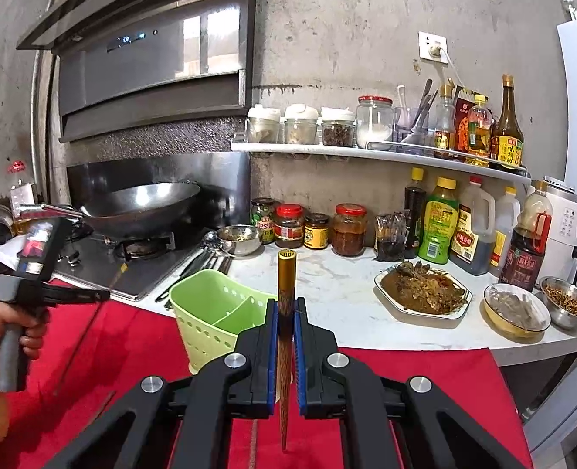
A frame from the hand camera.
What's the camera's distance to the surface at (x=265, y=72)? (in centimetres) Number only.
66.0
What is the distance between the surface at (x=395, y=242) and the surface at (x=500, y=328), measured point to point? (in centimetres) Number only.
36.5
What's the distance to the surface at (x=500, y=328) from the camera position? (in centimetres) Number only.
38.2
